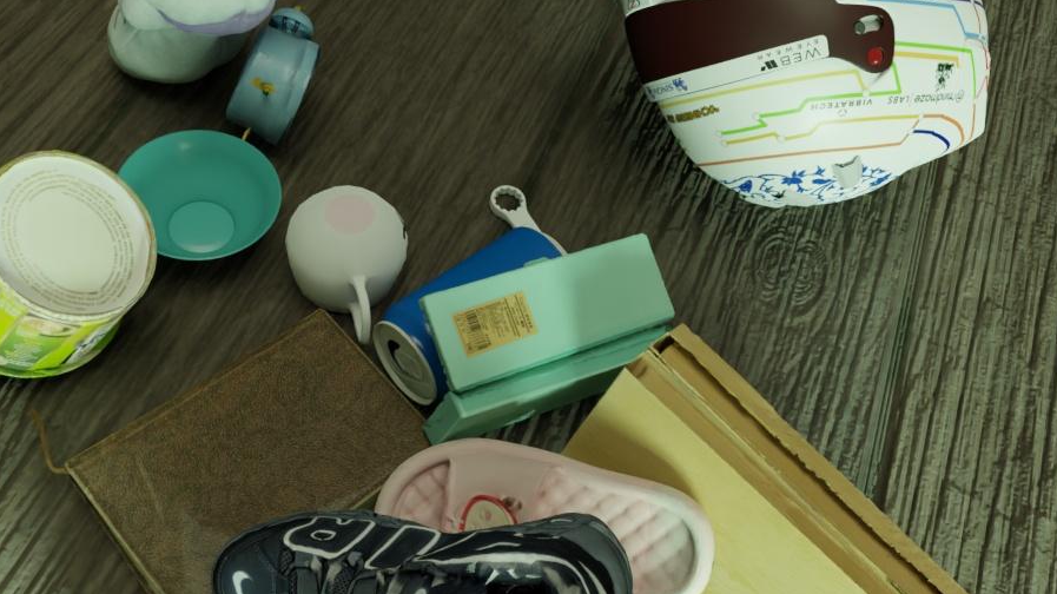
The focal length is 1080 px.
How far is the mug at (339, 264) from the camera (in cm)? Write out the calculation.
Edge pixels: (370, 190), (318, 307)
Actual size ≈ 9.5 cm
Size in the image = √((370 - 318)² + (307 - 190)²) = 128 px
Distance = focal length × actual size / size in the image = 1080 × 9.5 / 128 = 80.2 cm
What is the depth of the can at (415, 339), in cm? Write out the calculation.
Edge pixels: (533, 228), (400, 389)
Actual size ≈ 15.4 cm
Size in the image = √((533 - 400)² + (389 - 228)²) = 209 px
Distance = focal length × actual size / size in the image = 1080 × 15.4 / 209 = 79.6 cm
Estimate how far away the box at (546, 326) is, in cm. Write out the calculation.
Edge pixels: (444, 370), (670, 297)
Actual size ≈ 16.6 cm
Size in the image = √((670 - 444)² + (370 - 297)²) = 237 px
Distance = focal length × actual size / size in the image = 1080 × 16.6 / 237 = 75.6 cm
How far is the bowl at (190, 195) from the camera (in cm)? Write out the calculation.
Edge pixels: (118, 175), (278, 175)
Actual size ≈ 12.2 cm
Size in the image = 278 - 118 = 160 px
Distance = focal length × actual size / size in the image = 1080 × 12.2 / 160 = 82.3 cm
